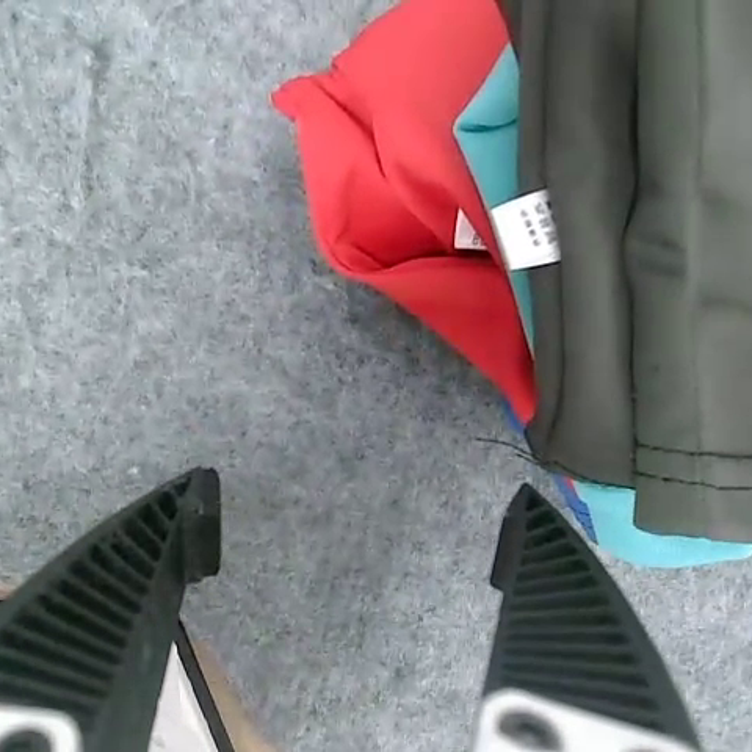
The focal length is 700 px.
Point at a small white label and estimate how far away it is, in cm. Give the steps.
Location: (522, 220)
Opposite edges: (518, 198), (533, 267)
Size in pixels = sqrt((533 - 518)^2 + (267 - 198)^2) = 71 px
Real size: about 1.5 cm
Distance = focal length * real size / size in pixels = 700 * 1.5 / 71 = 14.8 cm
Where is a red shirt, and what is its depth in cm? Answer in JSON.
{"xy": [390, 184], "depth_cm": 18.8}
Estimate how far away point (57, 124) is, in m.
0.211
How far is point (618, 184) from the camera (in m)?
0.147
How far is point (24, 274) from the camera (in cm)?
21.5
